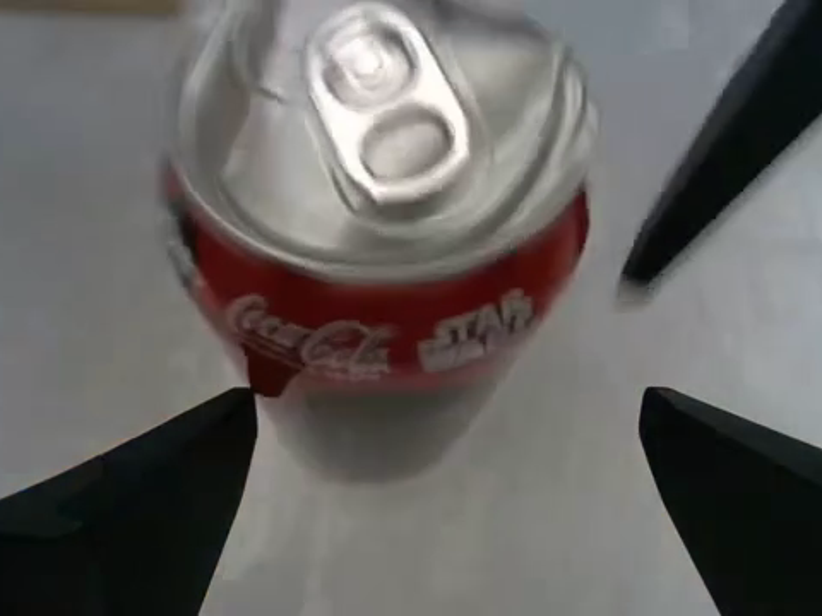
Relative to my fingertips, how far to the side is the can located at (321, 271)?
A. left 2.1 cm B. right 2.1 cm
A
